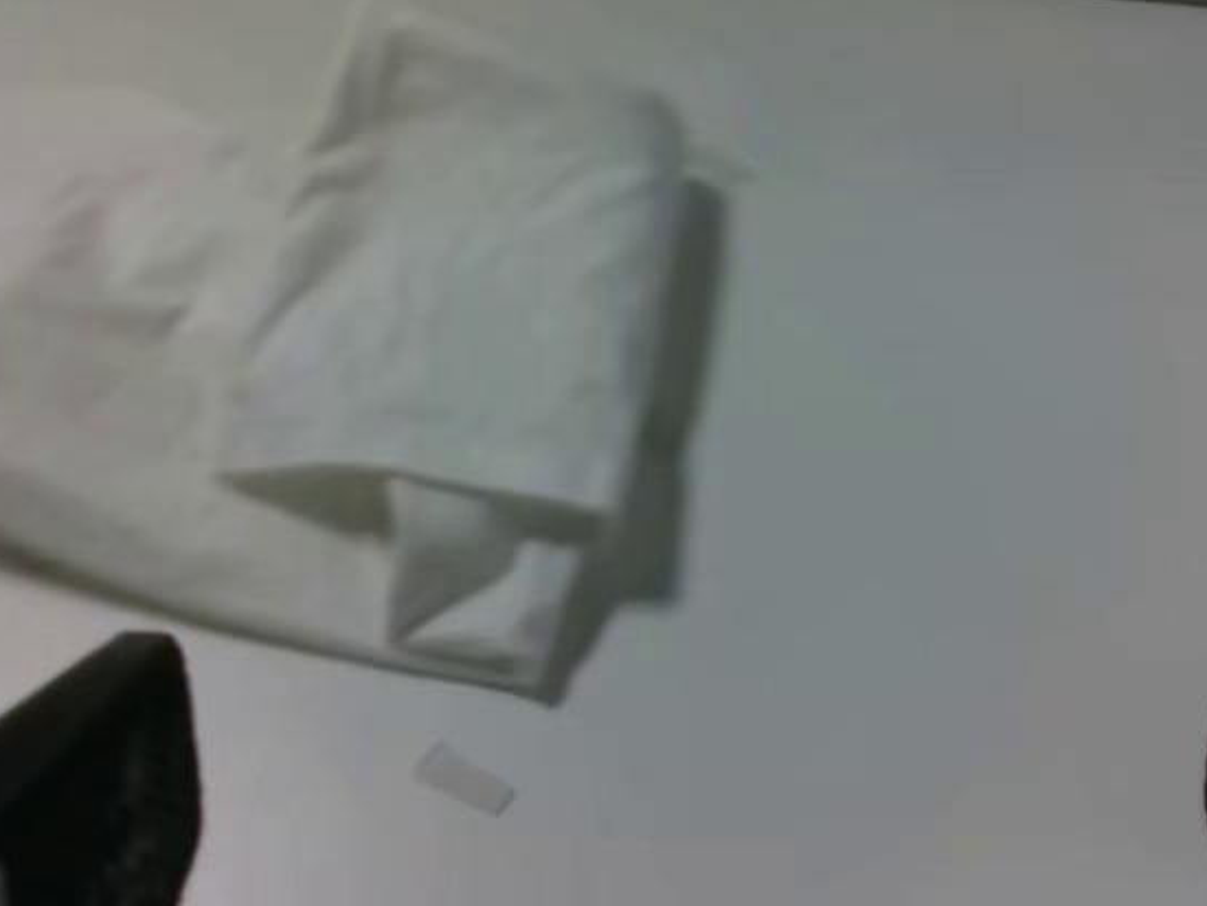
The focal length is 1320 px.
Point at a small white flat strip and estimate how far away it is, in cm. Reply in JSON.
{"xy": [461, 782], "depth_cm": 35.5}
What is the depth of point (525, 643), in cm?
36.7
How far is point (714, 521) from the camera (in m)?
0.403
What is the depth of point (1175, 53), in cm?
56.8
